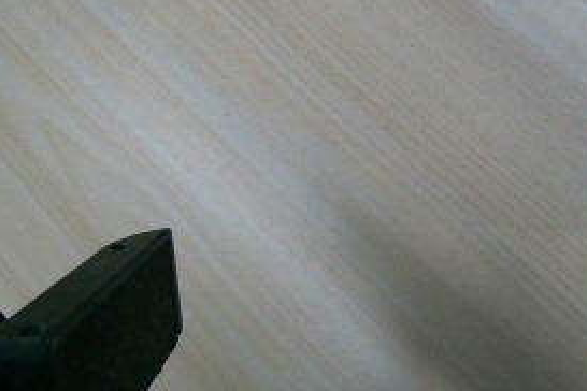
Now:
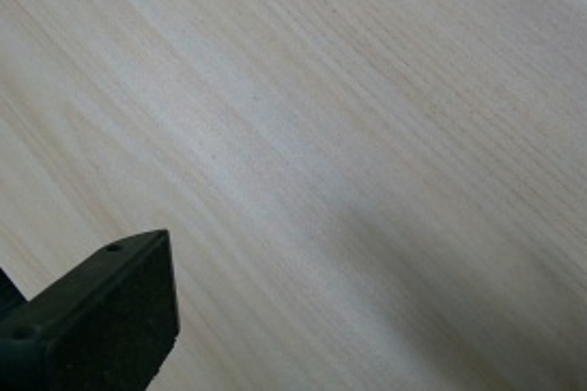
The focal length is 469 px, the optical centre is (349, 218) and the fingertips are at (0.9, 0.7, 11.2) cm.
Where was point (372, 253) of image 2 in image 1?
[337, 255]
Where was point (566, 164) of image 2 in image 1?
[507, 169]
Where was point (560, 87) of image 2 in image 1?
[499, 102]
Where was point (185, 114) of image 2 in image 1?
[161, 130]
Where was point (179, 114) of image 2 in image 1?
[155, 130]
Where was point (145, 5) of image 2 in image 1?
[123, 29]
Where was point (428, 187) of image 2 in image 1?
[387, 193]
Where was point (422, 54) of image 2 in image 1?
[378, 74]
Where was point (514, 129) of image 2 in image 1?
[461, 140]
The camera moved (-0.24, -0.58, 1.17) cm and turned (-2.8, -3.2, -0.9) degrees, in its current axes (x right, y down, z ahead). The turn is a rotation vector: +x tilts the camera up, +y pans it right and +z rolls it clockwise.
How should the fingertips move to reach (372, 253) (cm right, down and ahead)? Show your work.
In image 1: (337, 255)
Lens distortion: small
Without the rotation = (337, 255) rotated by (2.8, 3.2, 0.9) degrees = (363, 232)
Parallax in y = 232 - 253 = -21 px
Pixels from centre = 232 - 218 = 14 px
Depth = (focal length · move down - pixels from centre · move ahead) / parallax = (469 · (-0.58) - 14 · 1.17) / (-21) = (-272.02 - 16.38) / (-21) = -288.4 / (-21) = 13.7 cm
Right of the camera = (x - centre x) · depth / focal length = (372 - 349) · 13.7 / 469 = 0.7 cm
Down from the camera = (y - centre y) · depth / focal length = (253 - 218) · 13.7 / 469 = 1.0 cm
Offset = (right, down, depth) - fingertips = (0.7, 1.0, 13.7) - (0.9, 0.7, 11.2) = (-0.2, 0.3, 2.5) cm
Between the fingers? no
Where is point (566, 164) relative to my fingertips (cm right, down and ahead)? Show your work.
In image 1: (507, 169)
Lens distortion: small
Without the rotation = (507, 169) rotated by (2.8, 3.2, 0.9) degrees = (539, 147)
Parallax in x = 539 - 566 = -27 px
Pixels from centre = 539 - 349 = 190 px
Depth = (focal length · move right - pixels from centre · move ahead) / parallax = (469 · (-0.24) - 190 · 1.17) / (-27) = (-112.56 - 222.3) / (-27) = -334.86 / (-27) = 12.4 cm
Right of the camera = (x - centre x) · depth / focal length = (566 - 349) · 12.4 / 469 = 5.7 cm
Down from the camera = (y - centre y) · depth / focal length = (164 - 218) · 12.4 / 469 = -1.4 cm
Offset = (right, down, depth) - fingertips = (5.7, -1.4, 12.4) - (0.9, 0.7, 11.2) = (4.8, -2.1, 1.2) cm
Between the fingers? no
